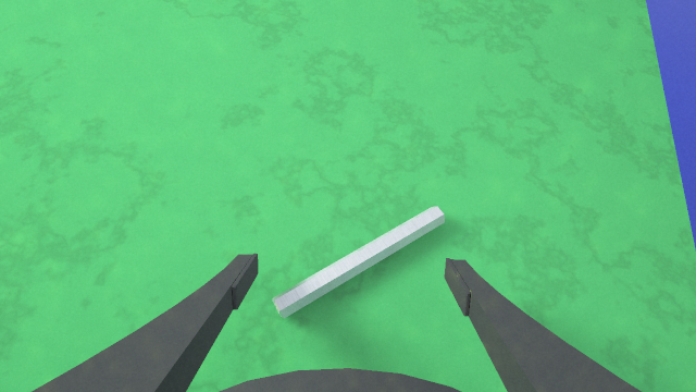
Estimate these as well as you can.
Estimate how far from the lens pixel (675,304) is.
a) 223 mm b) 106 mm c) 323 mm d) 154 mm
d)
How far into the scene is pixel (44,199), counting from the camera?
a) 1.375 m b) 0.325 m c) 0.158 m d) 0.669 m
c)
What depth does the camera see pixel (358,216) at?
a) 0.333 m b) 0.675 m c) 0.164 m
c)
